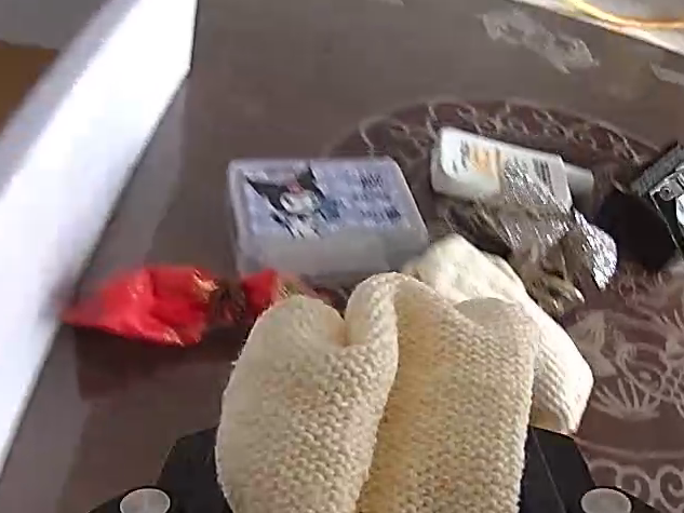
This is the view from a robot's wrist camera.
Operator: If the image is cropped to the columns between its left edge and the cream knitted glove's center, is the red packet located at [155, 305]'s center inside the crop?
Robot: yes
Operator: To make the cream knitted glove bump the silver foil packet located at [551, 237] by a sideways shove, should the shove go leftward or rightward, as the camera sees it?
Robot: rightward
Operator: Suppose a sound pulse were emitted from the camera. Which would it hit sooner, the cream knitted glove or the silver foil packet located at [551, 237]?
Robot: the cream knitted glove
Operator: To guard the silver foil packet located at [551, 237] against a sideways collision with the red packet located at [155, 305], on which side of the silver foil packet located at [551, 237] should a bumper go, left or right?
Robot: left
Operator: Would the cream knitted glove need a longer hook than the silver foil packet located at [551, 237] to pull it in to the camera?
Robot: no
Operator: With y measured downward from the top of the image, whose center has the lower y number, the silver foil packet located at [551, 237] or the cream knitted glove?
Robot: the silver foil packet
